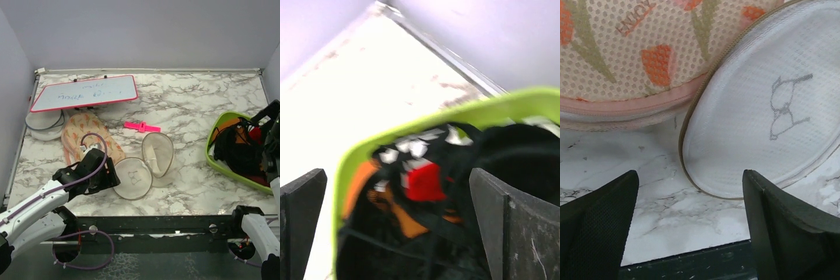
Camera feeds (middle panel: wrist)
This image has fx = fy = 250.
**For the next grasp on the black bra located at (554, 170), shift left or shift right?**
Right.

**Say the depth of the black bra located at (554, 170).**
About 24.9cm.

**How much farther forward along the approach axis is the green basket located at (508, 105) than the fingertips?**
About 17.4cm.

